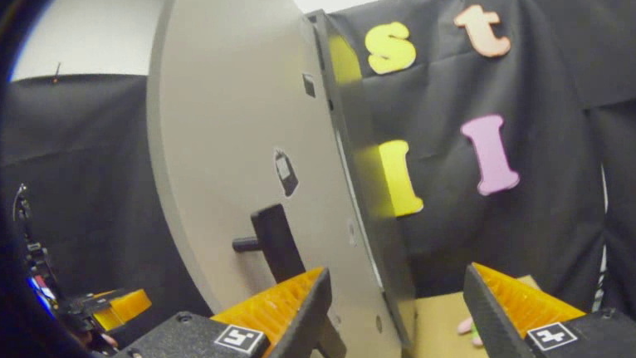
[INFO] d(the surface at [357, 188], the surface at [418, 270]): 60.3 cm
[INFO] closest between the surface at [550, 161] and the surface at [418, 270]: the surface at [550, 161]
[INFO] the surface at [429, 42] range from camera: 81.5 cm
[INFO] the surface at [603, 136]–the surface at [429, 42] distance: 74.9 cm
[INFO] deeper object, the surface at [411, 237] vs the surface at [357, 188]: the surface at [411, 237]
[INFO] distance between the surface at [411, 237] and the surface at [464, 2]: 109.0 cm
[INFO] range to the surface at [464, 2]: 73.0 cm
